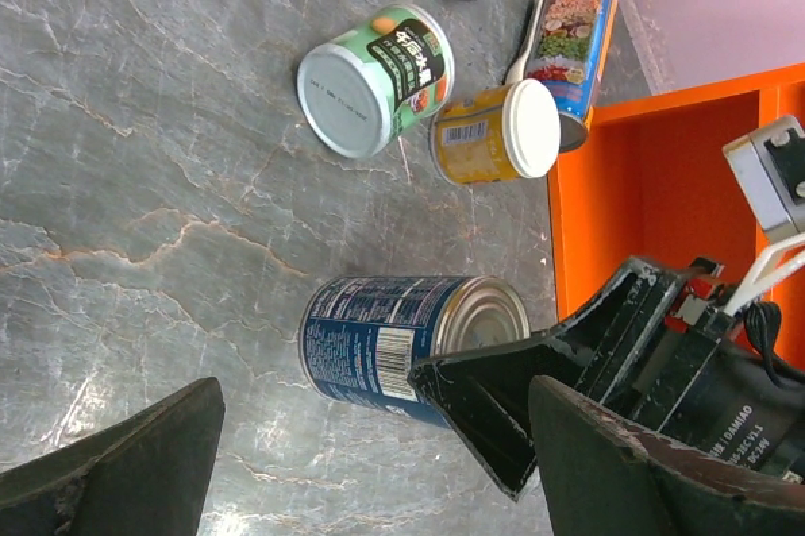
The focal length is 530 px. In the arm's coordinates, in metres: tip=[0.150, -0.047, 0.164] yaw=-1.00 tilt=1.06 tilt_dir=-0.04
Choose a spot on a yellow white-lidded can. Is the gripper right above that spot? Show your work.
Yellow white-lidded can: pixel (500, 134)
Where the gripper would land: (147, 344)
Error right in the image ≈ 0.213 m
Error up in the image ≈ 0.128 m
Image right, in the arm's axes = (cos(yaw), sin(yaw)) = (cos(-1.00), sin(-1.00)) = (0.540, -0.841)
Image up, in the arm's axes = (-sin(yaw), cos(yaw)) = (0.841, 0.540)
Move = error right × image right + error up × image up = 0.213 × (0.540, -0.841) + 0.128 × (0.841, 0.540) = (0.223, -0.110) m
Goal = tip + move = (0.150, -0.047) + (0.223, -0.110) = (0.373, -0.157) m
Length of the move = √(0.223² + (-0.110)²) = 0.249 m
Lined up (within 0.02 m)? 0.249 ≥ 0.02, so no
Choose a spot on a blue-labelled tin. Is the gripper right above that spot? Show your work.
Blue-labelled tin: pixel (569, 56)
Where the gripper would land: (147, 344)
Error right in the image ≈ 0.336 m
Error up in the image ≈ 0.218 m
Image right, in the arm's axes = (cos(yaw), sin(yaw)) = (cos(-1.00), sin(-1.00)) = (0.540, -0.841)
Image up, in the arm's axes = (-sin(yaw), cos(yaw)) = (0.841, 0.540)
Move = error right × image right + error up × image up = 0.336 × (0.540, -0.841) + 0.218 × (0.841, 0.540) = (0.365, -0.165) m
Goal = tip + move = (0.150, -0.047) + (0.365, -0.165) = (0.515, -0.212) m
Length of the move = √(0.365² + (-0.165)²) = 0.401 m
Lined up (within 0.02 m)? 0.401 ≥ 0.02, so no
